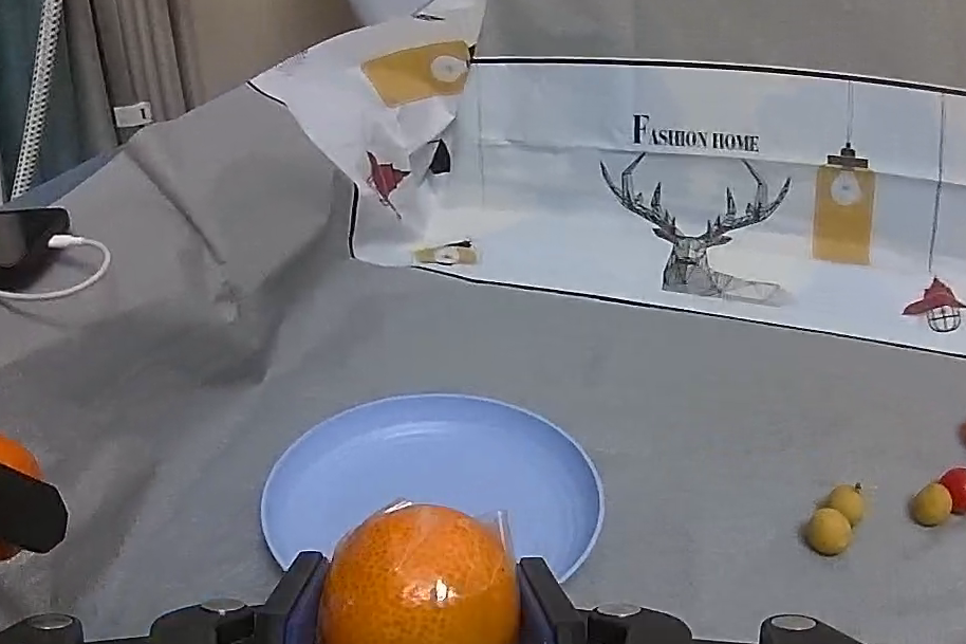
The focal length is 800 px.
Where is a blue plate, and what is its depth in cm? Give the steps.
Pixel: (468, 454)
Opposite edges: (267, 476), (602, 491)
Size in the image = √((602 − 267)² + (491 − 476)²) = 335 px
Actual size ≈ 19.8 cm
Depth = focal length × actual size ÷ size in the image = 800 × 19.8 ÷ 335 = 47.3 cm
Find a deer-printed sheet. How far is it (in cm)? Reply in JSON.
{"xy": [961, 224], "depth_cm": 62.7}
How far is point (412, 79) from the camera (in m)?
0.751
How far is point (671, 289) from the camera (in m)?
0.689
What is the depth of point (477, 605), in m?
0.114
